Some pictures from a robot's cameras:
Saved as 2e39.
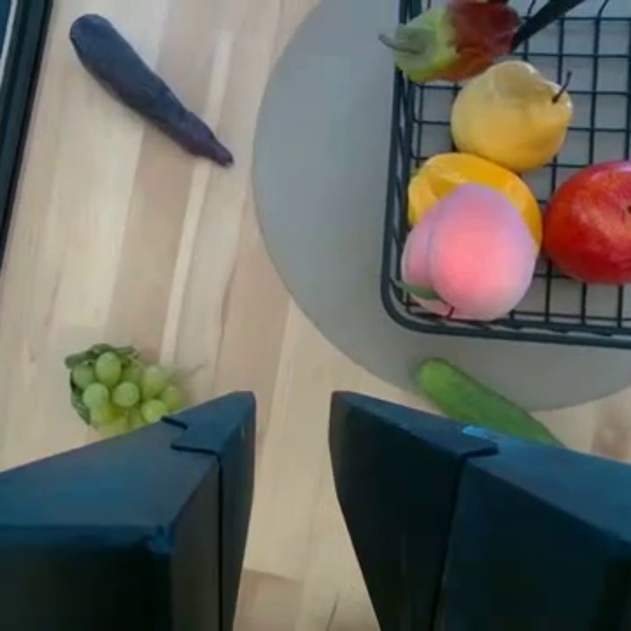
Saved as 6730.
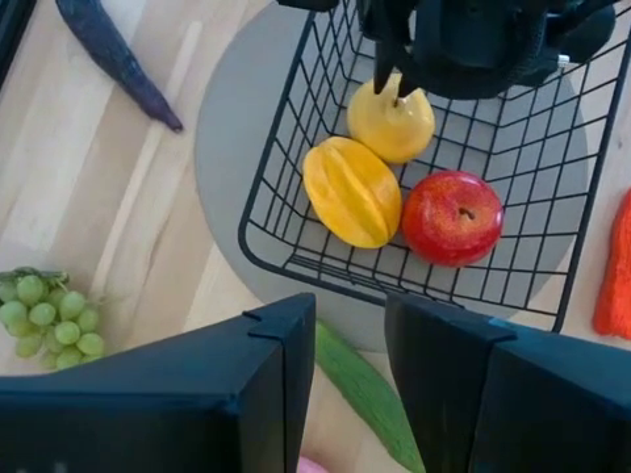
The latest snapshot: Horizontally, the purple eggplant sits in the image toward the left.
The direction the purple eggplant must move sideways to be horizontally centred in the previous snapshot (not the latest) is right.
